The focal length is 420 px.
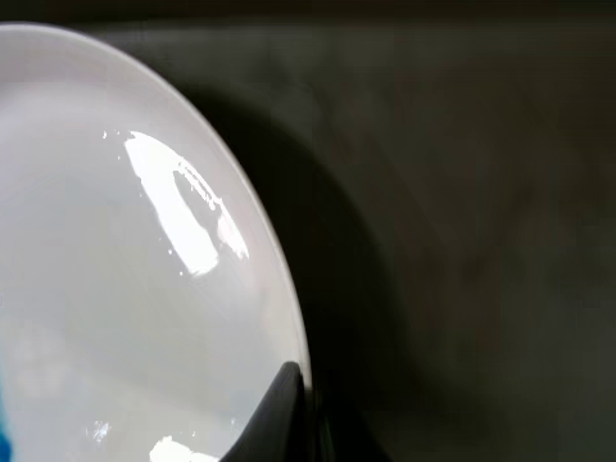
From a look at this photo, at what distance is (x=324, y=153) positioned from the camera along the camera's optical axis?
0.359 feet

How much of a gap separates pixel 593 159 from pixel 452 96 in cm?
3.5

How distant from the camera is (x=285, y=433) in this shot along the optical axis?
0.205 ft

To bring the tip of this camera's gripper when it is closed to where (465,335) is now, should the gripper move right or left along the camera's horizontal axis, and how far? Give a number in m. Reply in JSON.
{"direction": "right", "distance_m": 0.038}

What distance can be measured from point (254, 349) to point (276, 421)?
0.036 metres

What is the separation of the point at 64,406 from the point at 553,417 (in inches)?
5.10

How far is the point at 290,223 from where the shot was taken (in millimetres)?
112

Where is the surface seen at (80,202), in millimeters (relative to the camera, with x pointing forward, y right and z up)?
(114, -63, 8)

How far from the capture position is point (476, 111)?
0.100 meters

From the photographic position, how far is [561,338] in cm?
9.4

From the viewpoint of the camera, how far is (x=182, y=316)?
0.107 m

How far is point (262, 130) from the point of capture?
0.114 meters

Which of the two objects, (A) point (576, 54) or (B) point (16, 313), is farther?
(B) point (16, 313)

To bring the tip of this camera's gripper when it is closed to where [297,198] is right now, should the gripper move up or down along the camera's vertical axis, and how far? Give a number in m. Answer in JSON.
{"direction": "up", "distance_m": 0.043}

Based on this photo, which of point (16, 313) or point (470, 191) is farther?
point (16, 313)

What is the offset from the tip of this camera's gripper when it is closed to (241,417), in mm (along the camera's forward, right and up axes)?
(10, -16, -13)

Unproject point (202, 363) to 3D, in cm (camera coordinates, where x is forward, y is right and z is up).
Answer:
(10.7, -2.7, -3.4)

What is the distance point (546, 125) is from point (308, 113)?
57 mm

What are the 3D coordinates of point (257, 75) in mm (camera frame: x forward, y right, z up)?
(114, -14, 43)

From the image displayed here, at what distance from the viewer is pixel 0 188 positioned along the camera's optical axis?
0.400 feet

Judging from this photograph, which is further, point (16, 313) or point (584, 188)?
point (16, 313)

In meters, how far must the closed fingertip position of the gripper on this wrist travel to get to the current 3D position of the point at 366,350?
0.019

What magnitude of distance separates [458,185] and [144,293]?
8.5cm

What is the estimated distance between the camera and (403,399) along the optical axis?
4.08 inches

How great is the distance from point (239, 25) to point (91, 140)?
5.1 centimetres
